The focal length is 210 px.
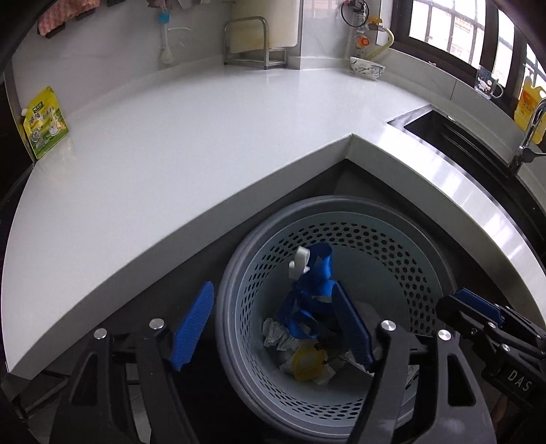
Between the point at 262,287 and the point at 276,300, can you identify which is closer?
the point at 262,287

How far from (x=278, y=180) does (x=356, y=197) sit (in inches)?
4.43

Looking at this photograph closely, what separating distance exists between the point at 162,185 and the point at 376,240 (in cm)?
26.5

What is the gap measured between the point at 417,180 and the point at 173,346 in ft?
0.805

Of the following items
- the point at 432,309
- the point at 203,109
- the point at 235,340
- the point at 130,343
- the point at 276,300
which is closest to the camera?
the point at 130,343

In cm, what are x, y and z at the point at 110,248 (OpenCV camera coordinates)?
(-11.7, 1.4, 11.5)

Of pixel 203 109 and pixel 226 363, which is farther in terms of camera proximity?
pixel 203 109

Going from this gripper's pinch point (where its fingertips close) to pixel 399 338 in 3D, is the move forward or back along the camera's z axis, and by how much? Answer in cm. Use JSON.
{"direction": "back", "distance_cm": 6.8}

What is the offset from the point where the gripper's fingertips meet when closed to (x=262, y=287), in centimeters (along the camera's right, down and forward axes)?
(-1.4, 4.4, 14.3)

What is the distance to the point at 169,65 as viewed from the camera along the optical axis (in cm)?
42.5

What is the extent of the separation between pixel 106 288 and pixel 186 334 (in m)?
0.085

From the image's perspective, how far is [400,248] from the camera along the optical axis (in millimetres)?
244

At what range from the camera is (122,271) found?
4.30 inches

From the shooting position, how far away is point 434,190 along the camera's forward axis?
16.9 centimetres

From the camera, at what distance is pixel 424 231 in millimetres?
208

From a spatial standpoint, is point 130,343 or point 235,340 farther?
point 235,340

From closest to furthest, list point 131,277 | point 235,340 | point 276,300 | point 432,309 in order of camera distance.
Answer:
point 131,277 < point 235,340 < point 432,309 < point 276,300

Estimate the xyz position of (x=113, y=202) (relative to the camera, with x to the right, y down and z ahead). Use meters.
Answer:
(-0.140, -0.023, 0.142)

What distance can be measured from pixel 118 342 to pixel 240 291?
13.6cm

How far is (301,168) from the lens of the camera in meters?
0.187

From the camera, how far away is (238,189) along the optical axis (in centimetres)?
14.9

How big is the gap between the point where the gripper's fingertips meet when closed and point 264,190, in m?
0.078

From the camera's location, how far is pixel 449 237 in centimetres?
17.9

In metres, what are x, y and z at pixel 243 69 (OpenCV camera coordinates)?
(-0.082, -0.443, 0.453)

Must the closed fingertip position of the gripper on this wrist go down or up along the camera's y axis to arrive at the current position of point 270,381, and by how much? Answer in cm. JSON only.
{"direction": "down", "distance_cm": 14.1}

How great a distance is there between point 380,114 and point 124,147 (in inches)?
15.04

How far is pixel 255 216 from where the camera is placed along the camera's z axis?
203 mm
